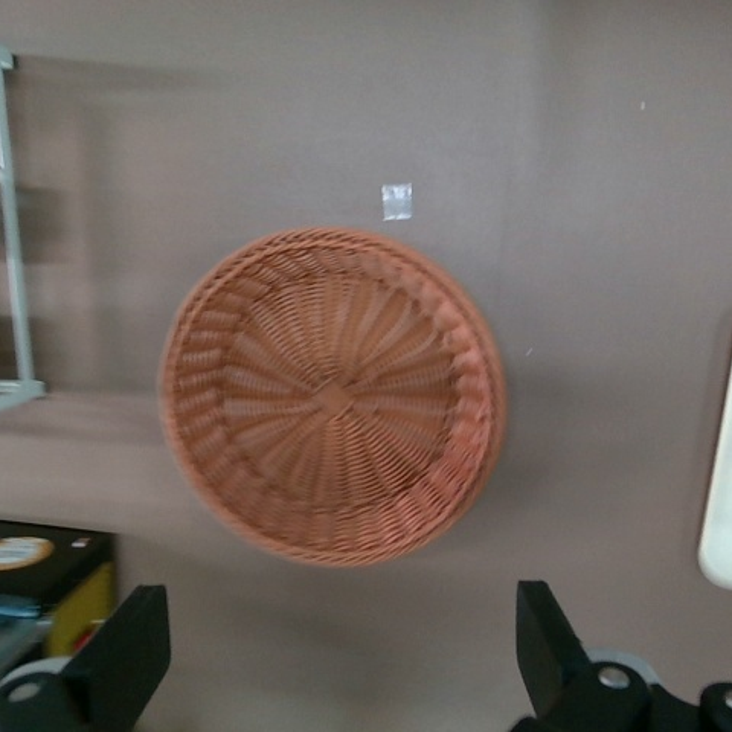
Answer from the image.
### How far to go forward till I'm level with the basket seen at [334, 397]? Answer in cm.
About 37.4 cm.

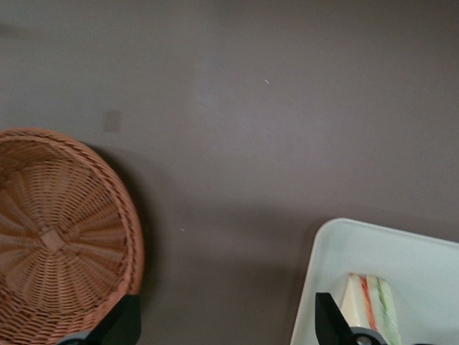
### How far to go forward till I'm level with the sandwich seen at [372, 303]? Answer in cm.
About 17.4 cm.

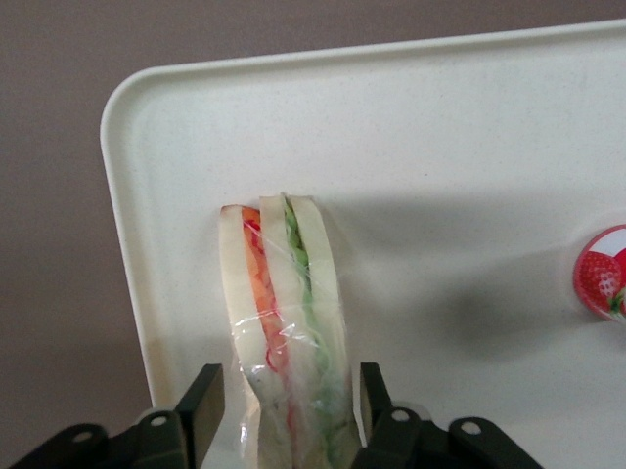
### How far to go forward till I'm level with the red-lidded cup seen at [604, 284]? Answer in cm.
About 1.6 cm.

